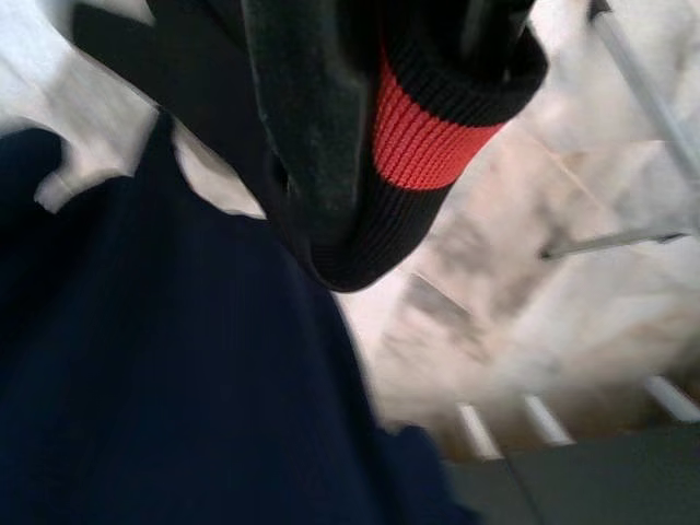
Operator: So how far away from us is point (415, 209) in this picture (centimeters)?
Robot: 6.9 cm
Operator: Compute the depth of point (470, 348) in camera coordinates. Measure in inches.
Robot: 42.4 in
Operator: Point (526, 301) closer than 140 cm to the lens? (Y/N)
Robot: Y
